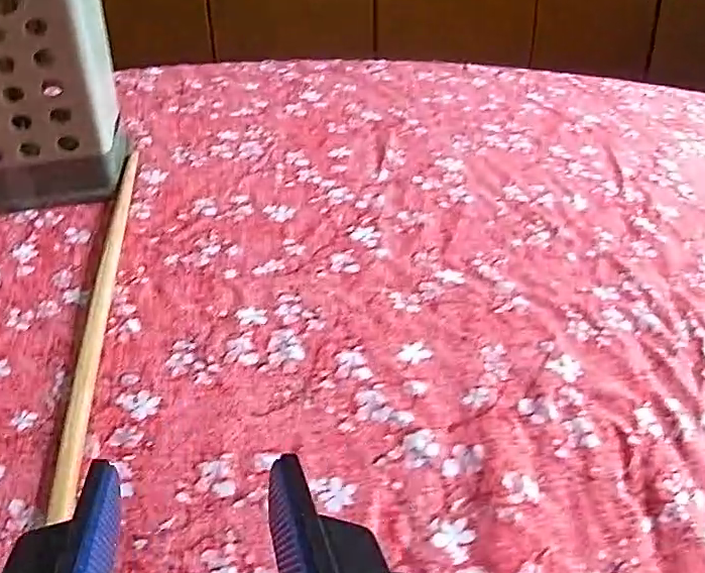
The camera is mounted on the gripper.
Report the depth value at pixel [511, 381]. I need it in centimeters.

Depth: 20.7 cm.

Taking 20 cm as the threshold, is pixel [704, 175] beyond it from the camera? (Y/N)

Y

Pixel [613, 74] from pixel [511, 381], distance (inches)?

Around 64.3 in, point to point.

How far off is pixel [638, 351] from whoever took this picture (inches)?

Approximately 8.7 in.

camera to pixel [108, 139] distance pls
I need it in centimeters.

It's 25.9 cm away.

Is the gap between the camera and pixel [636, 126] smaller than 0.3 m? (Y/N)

N

